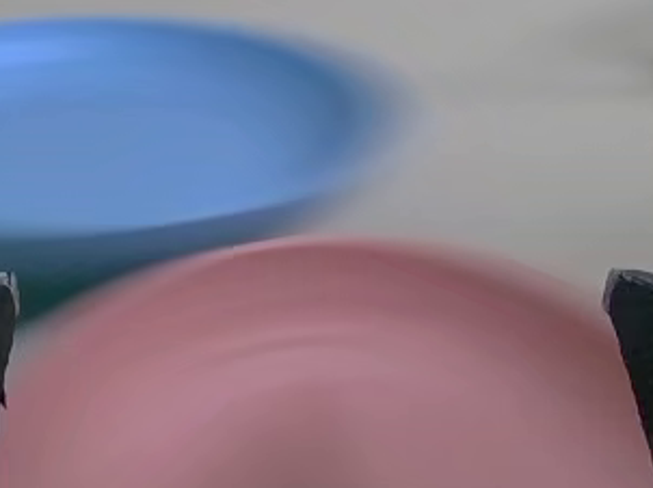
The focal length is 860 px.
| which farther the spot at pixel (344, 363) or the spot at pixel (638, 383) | The spot at pixel (344, 363) |
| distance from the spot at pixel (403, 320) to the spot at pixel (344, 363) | 18 mm |
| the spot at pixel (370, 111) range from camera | 283 mm |
